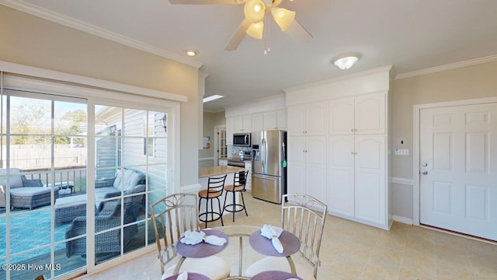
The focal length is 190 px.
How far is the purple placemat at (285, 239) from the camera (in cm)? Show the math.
Edge pixels: (249, 243), (300, 243)
Real size ≈ 39.1 cm
Size in pixels = 300 − 249 = 51 px
Distance = focal length × real size / size in pixels = 190 × 39.1 / 51 = 145.7 cm
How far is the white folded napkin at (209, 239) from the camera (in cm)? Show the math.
Edge pixels: (181, 238), (226, 240)
Real size ≈ 35.5 cm
Size in pixels = √((226 − 181)² + (240 − 238)²) = 45 px
Distance = focal length × real size / size in pixels = 190 × 35.5 / 45 = 149.9 cm
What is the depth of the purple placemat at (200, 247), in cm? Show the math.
Edge pixels: (177, 253), (227, 236)
Real size ≈ 39.2 cm
Size in pixels = √((227 − 177)² + (253 − 236)²) = 53 px
Distance = focal length × real size / size in pixels = 190 × 39.2 / 53 = 140.5 cm
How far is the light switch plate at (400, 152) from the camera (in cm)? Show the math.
Edge pixels: (394, 151), (409, 151)
Real size ≈ 26.5 cm
Size in pixels = 409 − 394 = 15 px
Distance = focal length × real size / size in pixels = 190 × 26.5 / 15 = 335.7 cm
